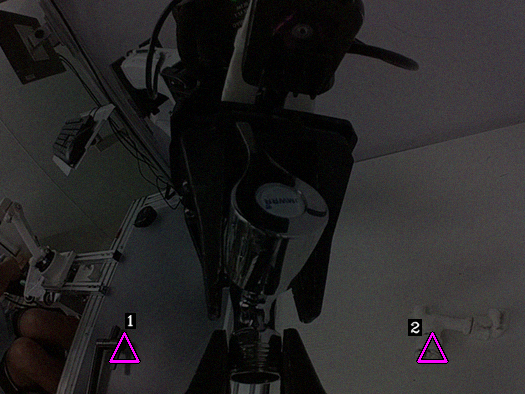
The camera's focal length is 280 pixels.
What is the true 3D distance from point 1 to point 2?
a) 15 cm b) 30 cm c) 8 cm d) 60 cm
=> d
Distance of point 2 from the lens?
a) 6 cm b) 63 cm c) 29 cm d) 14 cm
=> c
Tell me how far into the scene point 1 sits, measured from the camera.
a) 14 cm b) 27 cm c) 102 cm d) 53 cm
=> d
